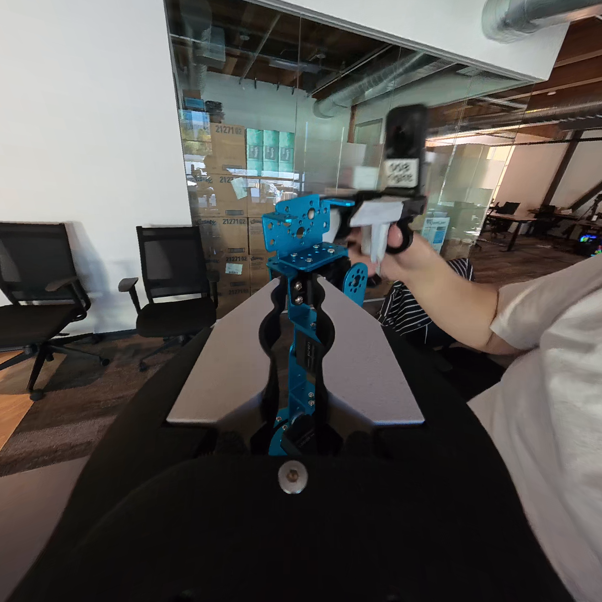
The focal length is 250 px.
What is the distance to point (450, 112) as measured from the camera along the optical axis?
324.6cm

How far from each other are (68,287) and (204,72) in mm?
3450

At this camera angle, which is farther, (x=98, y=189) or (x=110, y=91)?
(x=98, y=189)

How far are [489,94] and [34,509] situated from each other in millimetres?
4652

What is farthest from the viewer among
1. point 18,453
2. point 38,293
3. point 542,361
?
point 38,293

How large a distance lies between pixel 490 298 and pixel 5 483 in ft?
2.21

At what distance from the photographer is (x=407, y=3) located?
6.310ft

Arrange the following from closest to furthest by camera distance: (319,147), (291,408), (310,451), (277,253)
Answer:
1. (277,253)
2. (310,451)
3. (291,408)
4. (319,147)

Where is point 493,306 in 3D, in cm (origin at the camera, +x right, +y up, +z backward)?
(28.9, -0.9, -37.9)

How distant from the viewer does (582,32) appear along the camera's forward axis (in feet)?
10.36

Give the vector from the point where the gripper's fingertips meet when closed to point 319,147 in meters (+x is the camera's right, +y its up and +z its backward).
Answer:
(0.165, 1.387, -2.149)

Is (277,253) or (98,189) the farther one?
(98,189)

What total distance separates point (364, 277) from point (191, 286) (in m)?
2.12

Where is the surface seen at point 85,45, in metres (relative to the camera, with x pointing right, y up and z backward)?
(-1.247, 1.477, -1.461)

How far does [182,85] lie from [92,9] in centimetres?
237.2

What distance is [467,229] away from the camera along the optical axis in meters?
3.30

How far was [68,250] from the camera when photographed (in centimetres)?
176.8

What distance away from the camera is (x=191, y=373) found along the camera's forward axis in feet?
0.25

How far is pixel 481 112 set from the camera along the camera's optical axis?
3076 millimetres

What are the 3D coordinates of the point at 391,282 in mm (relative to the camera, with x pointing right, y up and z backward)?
(1130, 238, -3167)

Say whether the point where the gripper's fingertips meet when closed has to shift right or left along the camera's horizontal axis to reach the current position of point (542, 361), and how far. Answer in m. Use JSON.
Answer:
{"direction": "right", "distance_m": 0.289}

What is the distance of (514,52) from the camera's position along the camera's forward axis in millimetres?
2386

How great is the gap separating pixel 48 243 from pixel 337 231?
2.31 meters

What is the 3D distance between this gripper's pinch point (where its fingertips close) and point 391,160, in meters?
0.23

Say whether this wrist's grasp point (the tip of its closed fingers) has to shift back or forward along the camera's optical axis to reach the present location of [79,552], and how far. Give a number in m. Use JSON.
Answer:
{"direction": "back", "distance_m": 0.111}

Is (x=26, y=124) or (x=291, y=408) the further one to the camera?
(x=26, y=124)

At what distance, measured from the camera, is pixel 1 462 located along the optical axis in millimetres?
1285
